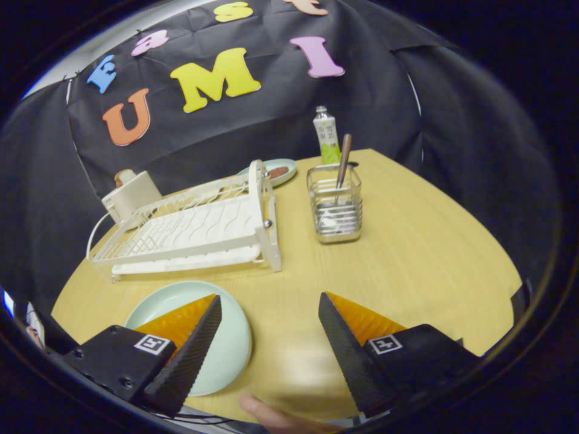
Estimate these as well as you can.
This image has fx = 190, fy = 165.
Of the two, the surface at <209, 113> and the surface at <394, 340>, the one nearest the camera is the surface at <394, 340>.
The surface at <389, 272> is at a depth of 21.7 cm.
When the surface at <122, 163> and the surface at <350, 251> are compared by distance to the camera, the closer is the surface at <350, 251>.
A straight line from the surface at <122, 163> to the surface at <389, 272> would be 113.8 cm long.
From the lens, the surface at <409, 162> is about 80.6 cm away.
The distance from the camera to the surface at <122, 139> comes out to 59.8 cm.
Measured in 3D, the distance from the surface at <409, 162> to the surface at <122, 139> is 142.8 cm.
